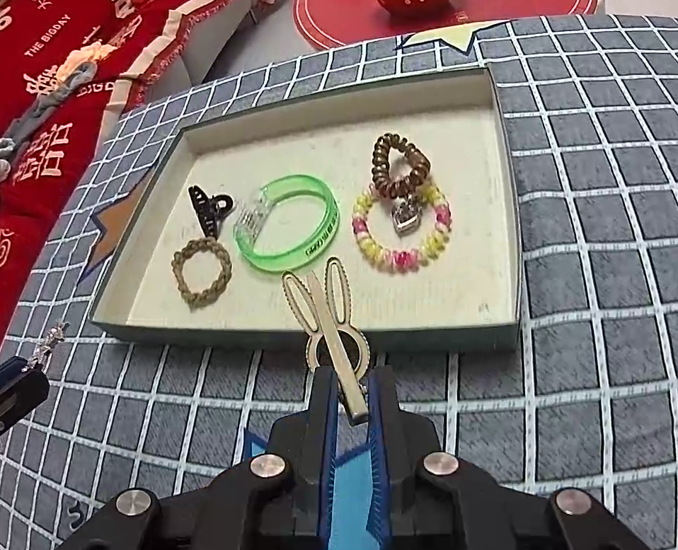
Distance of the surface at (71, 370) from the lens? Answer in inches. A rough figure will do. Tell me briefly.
About 12 in.
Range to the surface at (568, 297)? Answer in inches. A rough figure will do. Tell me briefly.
I'd say 8 in.
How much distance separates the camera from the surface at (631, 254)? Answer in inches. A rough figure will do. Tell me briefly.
Close to 8 in.
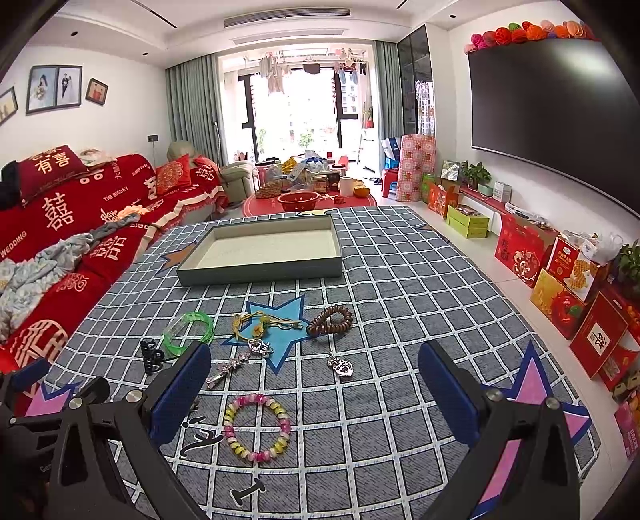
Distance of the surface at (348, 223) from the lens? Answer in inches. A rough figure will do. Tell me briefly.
About 24 in.
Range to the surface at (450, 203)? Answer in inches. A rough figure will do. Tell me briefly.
I'd say 80 in.
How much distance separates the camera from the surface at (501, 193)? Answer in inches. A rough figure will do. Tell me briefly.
Close to 63 in.
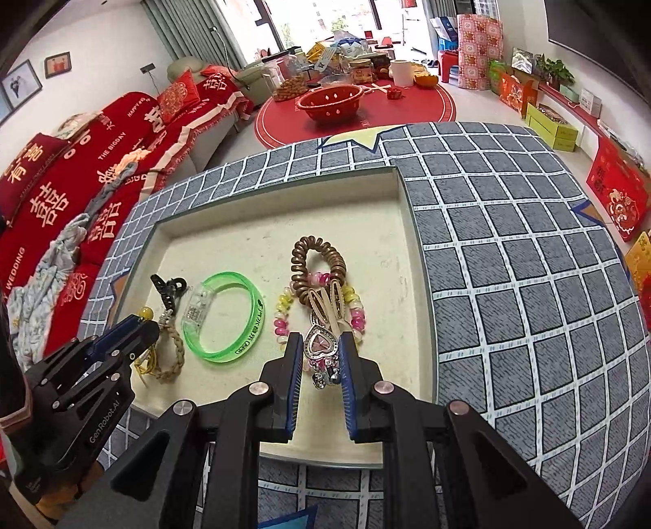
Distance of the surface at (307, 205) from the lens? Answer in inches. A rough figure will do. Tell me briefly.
About 9 in.
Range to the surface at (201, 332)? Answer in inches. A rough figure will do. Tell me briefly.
I'd say 8 in.
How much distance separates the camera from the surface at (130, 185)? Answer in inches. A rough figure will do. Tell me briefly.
Close to 33 in.
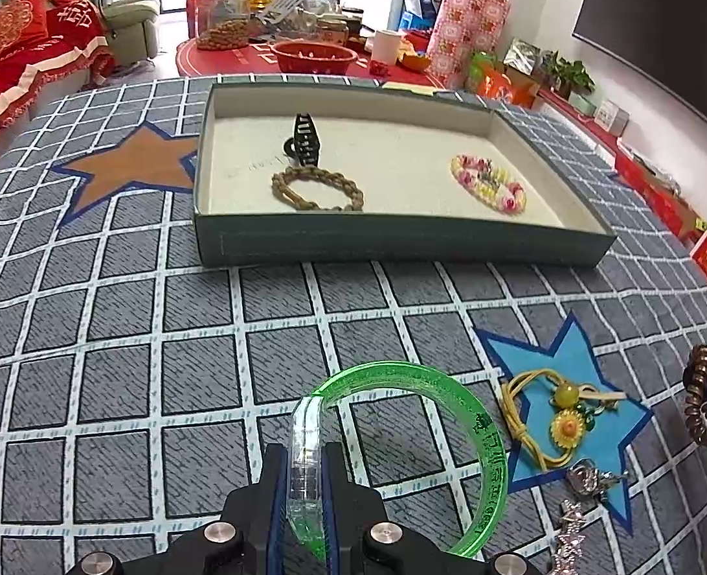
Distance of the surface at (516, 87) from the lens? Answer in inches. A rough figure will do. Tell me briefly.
About 79 in.
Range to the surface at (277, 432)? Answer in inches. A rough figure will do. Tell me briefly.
I'd say 6 in.
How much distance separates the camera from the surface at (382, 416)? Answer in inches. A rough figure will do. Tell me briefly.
Close to 6 in.
